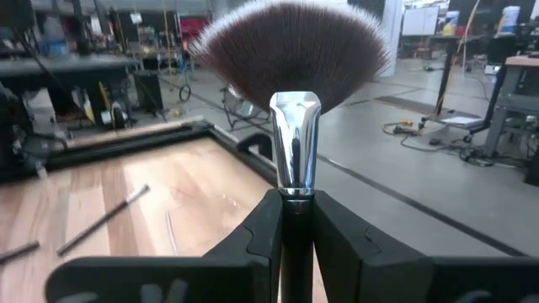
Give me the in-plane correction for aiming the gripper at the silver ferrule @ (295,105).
0.2 cm to the left, 3.8 cm up
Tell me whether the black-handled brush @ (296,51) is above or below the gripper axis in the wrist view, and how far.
5.5 cm up
